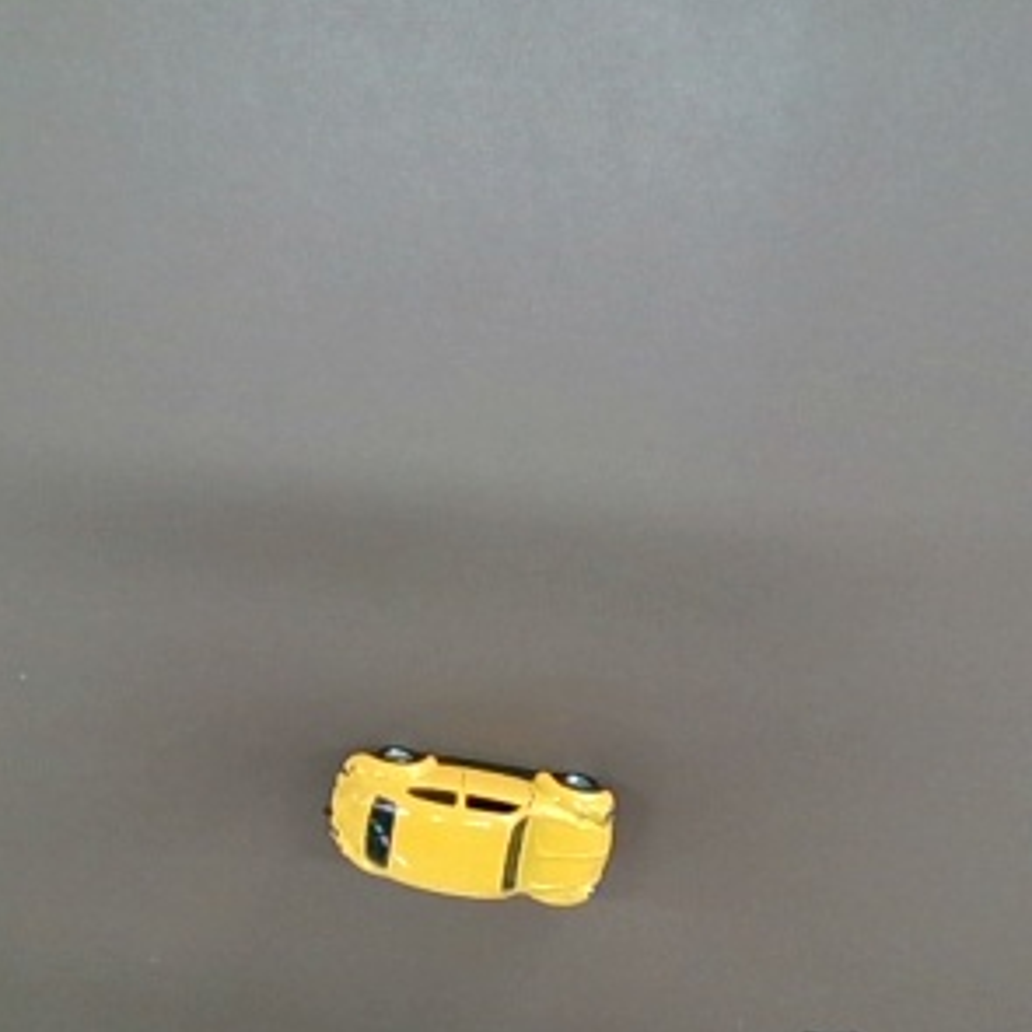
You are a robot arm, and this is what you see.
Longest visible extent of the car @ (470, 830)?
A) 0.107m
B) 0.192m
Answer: A
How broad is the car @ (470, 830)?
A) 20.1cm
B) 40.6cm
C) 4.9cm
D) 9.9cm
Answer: C
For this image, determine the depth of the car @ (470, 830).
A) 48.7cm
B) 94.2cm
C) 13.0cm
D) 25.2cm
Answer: A
